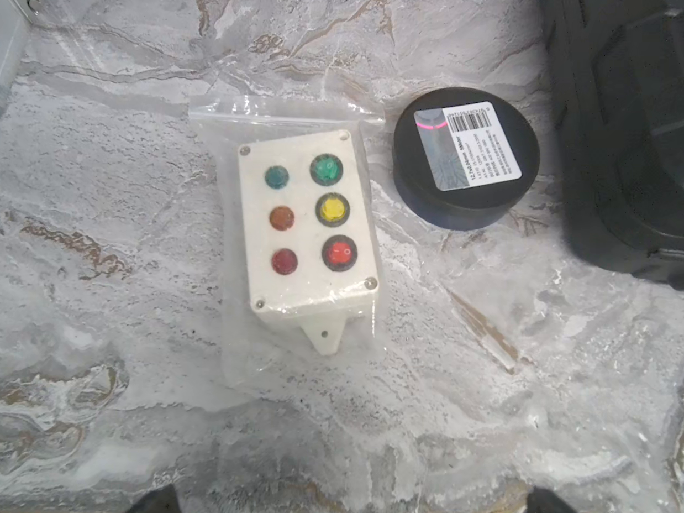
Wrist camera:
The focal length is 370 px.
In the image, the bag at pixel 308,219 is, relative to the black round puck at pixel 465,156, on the left.
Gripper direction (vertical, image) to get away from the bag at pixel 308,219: down.
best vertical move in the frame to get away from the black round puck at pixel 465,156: down
